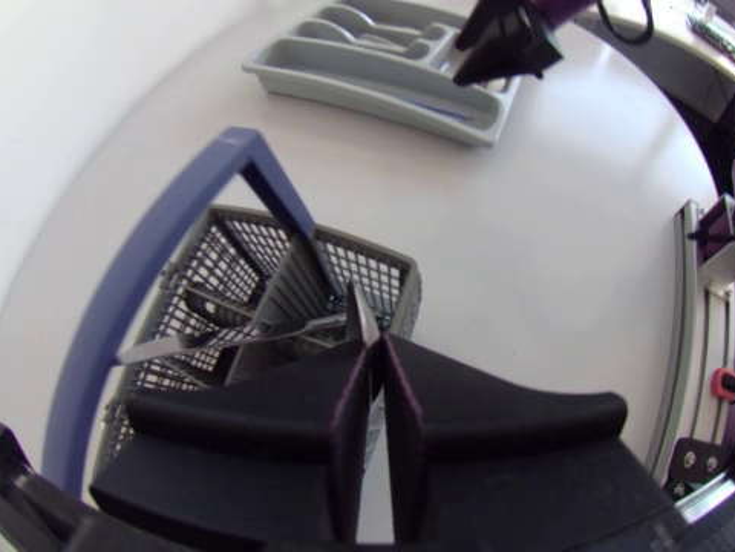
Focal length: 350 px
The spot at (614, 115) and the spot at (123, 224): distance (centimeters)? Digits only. 71.9
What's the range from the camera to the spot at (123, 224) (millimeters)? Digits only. 378
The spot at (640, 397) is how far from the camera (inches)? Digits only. 9.4
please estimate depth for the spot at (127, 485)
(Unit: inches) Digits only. 1.2
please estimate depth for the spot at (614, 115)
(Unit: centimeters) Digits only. 38.1
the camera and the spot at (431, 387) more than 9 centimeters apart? no
